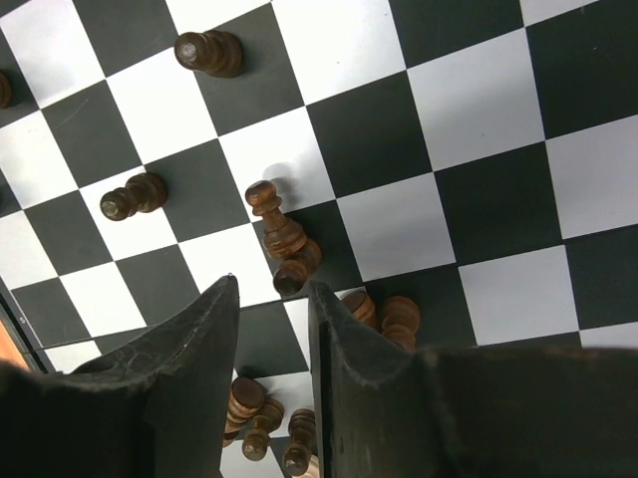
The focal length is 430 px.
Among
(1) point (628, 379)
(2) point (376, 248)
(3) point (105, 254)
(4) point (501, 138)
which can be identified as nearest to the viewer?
(1) point (628, 379)

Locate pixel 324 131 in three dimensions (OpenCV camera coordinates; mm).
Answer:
(2, -38, 152)

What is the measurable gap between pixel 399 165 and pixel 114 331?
157mm

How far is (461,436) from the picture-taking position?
3.1 cm

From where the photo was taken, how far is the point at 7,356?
0.844 ft

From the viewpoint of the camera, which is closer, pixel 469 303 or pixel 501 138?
pixel 501 138

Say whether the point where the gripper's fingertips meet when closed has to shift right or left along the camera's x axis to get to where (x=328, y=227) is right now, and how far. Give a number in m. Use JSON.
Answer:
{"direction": "right", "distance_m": 0.020}

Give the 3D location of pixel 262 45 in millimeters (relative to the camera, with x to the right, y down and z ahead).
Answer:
(-19, -67, 145)

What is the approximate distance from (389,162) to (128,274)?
0.414 ft

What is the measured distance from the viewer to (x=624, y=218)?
147mm

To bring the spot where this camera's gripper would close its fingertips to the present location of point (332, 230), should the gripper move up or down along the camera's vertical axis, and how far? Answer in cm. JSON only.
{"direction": "up", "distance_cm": 2.0}

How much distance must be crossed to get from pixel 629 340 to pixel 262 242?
0.14 meters

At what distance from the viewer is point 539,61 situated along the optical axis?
0.441 ft

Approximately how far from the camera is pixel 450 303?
6.62 inches

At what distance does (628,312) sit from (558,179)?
5.6 cm

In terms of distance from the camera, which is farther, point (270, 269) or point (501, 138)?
point (270, 269)

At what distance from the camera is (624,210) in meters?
0.15

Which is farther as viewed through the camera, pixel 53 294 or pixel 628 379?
pixel 53 294

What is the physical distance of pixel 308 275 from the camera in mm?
161

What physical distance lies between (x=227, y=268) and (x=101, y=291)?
0.07 m

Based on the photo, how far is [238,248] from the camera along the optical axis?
175 mm

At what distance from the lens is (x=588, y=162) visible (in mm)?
143

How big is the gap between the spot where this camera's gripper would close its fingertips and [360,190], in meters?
0.05

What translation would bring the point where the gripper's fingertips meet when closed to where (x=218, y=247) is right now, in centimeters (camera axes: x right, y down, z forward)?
(-2.6, -1.4, 2.9)

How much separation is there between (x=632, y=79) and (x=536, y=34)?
0.03 metres

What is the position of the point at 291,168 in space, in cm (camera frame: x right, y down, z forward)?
(-1.0, -2.6, 15.9)

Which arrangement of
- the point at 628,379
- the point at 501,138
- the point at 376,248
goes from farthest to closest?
the point at 376,248
the point at 501,138
the point at 628,379
